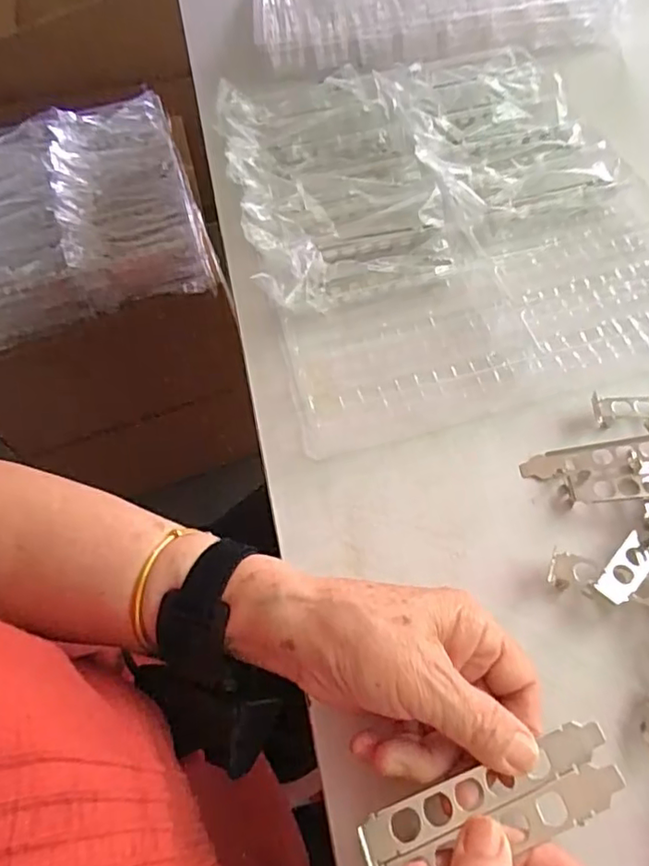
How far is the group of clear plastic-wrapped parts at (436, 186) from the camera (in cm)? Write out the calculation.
Endpoints: (246, 237), (604, 143)
Physical span ≈ 34.9 cm
Span in the image = √((604 - 246)² + (237 - 143)²) = 370 px
Focal length ≈ 580 px
Depth = focal length · physical span / span in the image = 580 · 34.9 / 370 = 54.7 cm
